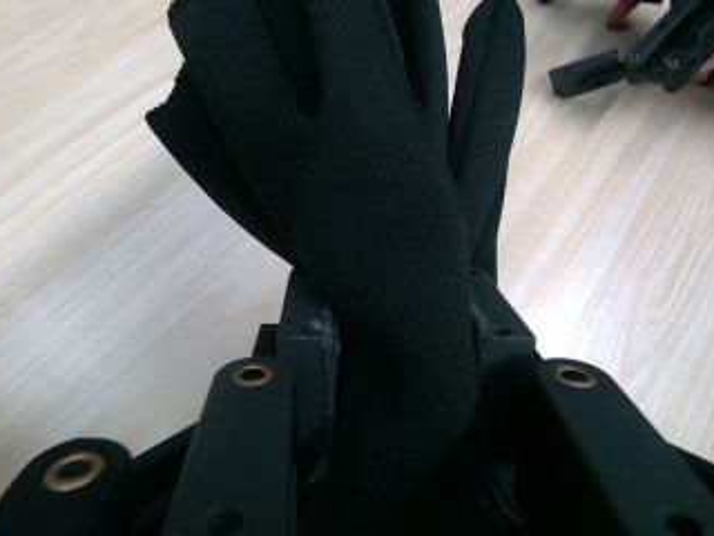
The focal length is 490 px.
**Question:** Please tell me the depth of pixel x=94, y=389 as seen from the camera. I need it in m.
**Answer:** ~0.205 m

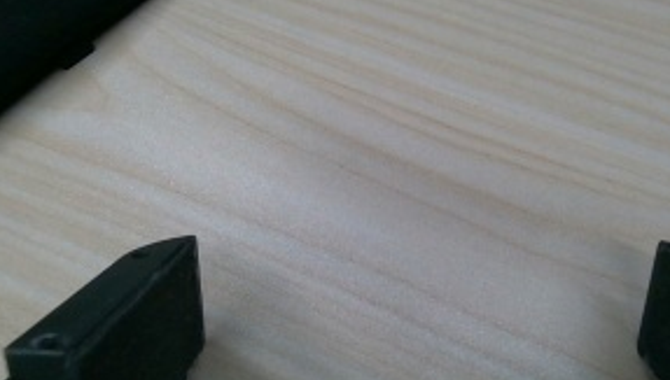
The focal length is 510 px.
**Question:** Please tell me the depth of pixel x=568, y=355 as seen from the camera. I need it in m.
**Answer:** ~0.096 m

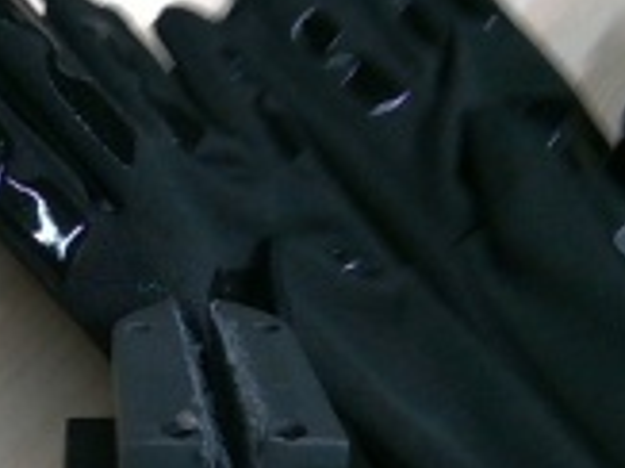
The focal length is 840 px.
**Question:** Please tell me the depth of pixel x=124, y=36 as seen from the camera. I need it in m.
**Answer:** ~0.187 m

